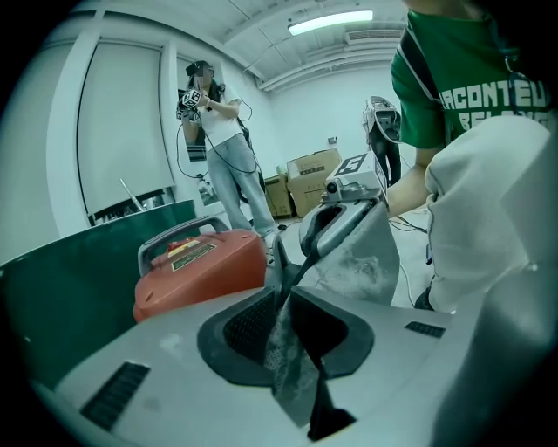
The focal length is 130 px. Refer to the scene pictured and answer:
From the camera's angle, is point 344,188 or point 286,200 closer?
point 344,188

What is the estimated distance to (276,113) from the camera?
2.397m

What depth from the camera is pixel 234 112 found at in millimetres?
734

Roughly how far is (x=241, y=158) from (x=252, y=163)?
0.286ft

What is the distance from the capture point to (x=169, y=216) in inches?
15.87

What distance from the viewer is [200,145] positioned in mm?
1293

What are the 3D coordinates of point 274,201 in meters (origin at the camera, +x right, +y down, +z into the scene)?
(-0.088, -0.262, 1.546)

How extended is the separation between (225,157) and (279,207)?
2.796 ft

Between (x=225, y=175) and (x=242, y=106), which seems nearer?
(x=225, y=175)

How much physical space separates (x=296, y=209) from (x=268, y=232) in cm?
55.8

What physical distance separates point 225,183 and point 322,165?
35.23 inches

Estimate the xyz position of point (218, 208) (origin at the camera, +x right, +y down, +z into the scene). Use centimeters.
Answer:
(-64.3, -15.4, 126.4)

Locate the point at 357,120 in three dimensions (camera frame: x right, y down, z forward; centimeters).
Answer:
(141.4, -194.2, 190.6)

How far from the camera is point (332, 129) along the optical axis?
2.163 m

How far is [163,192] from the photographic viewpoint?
96.6 cm

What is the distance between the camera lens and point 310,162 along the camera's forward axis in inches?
48.49

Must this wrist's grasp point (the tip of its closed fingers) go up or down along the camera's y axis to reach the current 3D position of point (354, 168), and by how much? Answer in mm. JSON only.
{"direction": "up", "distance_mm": 141}

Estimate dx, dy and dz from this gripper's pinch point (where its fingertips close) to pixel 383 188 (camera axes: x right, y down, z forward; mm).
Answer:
(145, -107, 58)

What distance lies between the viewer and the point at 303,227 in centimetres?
18.6

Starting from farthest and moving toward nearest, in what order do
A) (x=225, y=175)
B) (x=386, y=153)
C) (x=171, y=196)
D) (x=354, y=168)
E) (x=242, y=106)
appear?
(x=242, y=106) → (x=386, y=153) → (x=171, y=196) → (x=225, y=175) → (x=354, y=168)

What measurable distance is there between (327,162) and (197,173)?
4.703 feet

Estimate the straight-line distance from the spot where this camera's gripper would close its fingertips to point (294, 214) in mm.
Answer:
1501

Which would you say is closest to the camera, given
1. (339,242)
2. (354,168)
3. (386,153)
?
(339,242)

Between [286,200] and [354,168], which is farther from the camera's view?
[286,200]

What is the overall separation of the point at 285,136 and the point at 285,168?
1678 millimetres

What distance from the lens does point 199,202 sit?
1106 mm

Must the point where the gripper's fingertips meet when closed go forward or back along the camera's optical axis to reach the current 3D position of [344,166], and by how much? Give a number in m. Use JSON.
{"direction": "forward", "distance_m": 0.104}
